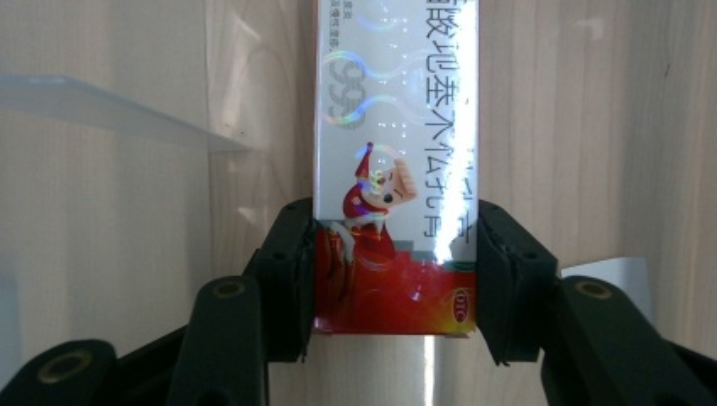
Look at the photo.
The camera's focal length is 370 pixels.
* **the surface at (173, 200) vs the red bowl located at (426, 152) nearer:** not in this picture
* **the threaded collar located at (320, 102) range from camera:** not in view
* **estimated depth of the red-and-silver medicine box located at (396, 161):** 8.9 cm
